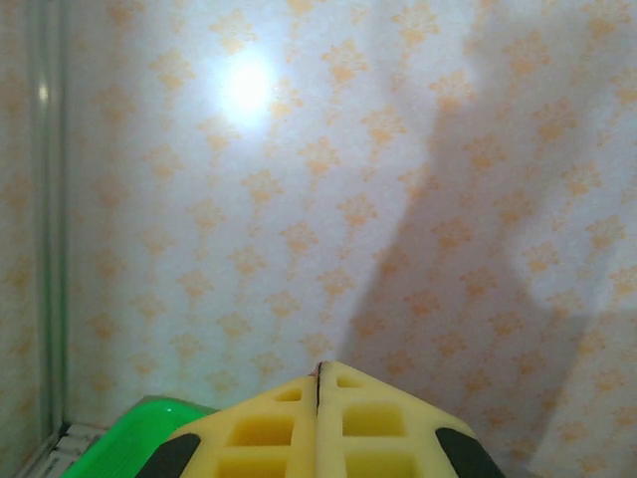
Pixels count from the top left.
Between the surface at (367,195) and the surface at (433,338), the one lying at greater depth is the surface at (433,338).
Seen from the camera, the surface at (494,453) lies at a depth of 734 millimetres.
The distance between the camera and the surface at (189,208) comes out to 574 millimetres.
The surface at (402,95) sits 503 millimetres from the camera.
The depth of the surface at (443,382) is 676 millimetres.
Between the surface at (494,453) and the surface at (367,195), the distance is 566 millimetres.
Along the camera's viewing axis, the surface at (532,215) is 557 millimetres out.
